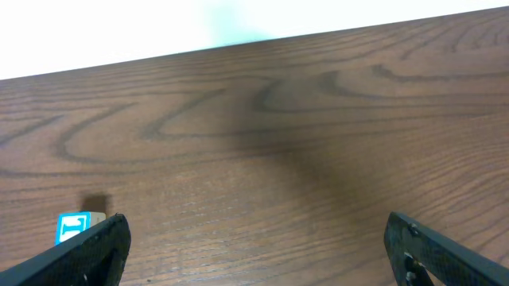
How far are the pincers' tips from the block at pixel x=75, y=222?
228 millimeters.
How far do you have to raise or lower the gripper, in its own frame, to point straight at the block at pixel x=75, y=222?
99 millimeters down.
